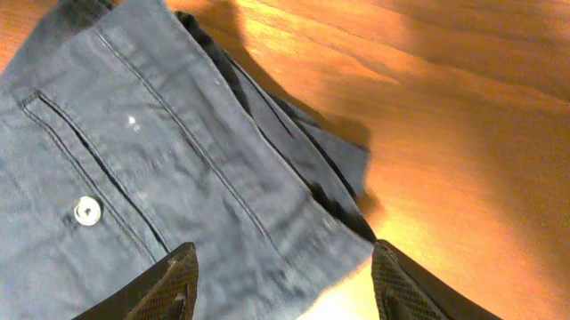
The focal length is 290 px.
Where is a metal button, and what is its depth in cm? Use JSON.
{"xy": [87, 211], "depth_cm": 21.5}
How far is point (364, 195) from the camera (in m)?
0.203
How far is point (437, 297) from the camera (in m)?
0.059
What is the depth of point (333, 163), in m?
0.203
